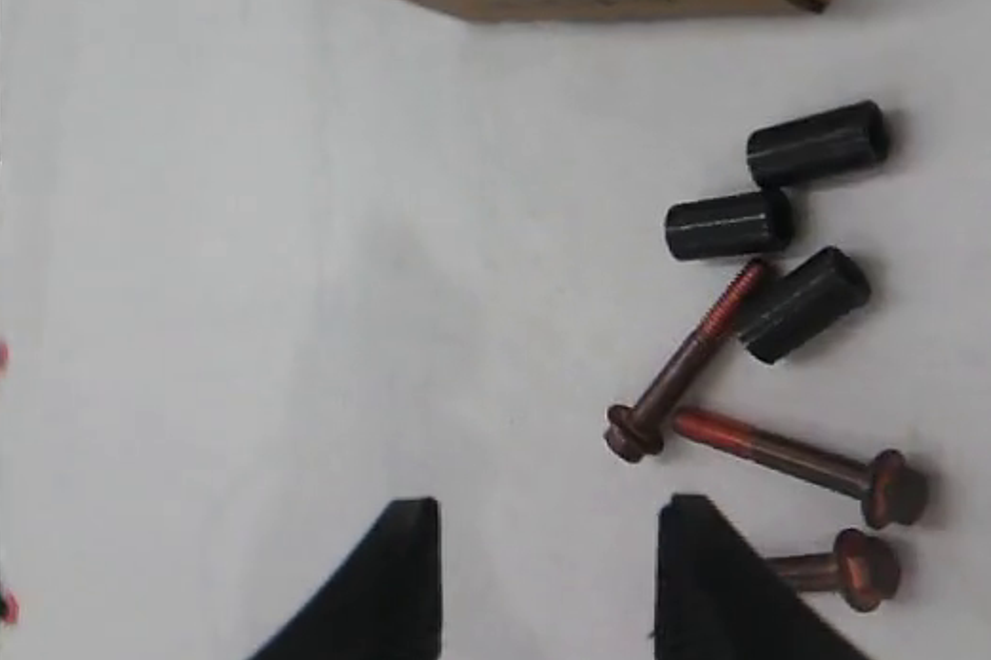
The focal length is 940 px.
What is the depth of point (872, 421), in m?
0.25
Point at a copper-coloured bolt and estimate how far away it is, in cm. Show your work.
Pixel: (858, 569)
Edges: (828, 591), (848, 530)
Apparent size = sqrt((848 - 828)^2 + (591 - 530)^2) = 64 px
Real size ≈ 1.7 cm
Depth = focal length * real size / apparent size = 940 * 1.7 / 64 = 25.0 cm
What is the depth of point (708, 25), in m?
0.29
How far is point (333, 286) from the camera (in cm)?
41.5
